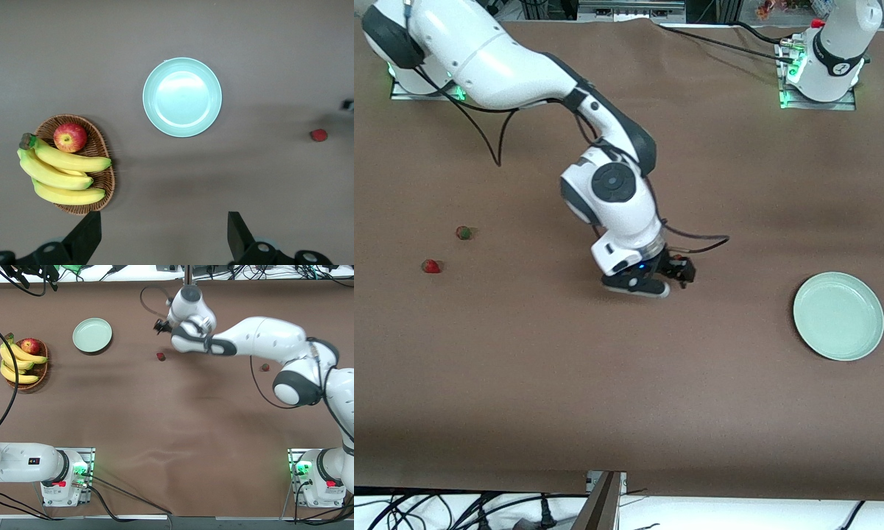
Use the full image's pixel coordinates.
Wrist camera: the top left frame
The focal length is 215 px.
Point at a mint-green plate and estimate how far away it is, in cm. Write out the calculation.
Location: (182, 97)
Opposite edges: (142, 97), (221, 97)
Span in pixels = 221 - 142 = 79 px
Physical span ≈ 19.8 cm
Depth = focal length * physical span / span in pixels = 215 * 19.8 / 79 = 53.9 cm
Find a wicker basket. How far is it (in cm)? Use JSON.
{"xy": [100, 138], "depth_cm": 55.5}
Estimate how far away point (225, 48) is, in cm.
53.5
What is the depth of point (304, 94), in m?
0.54
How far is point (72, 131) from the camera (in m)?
0.52
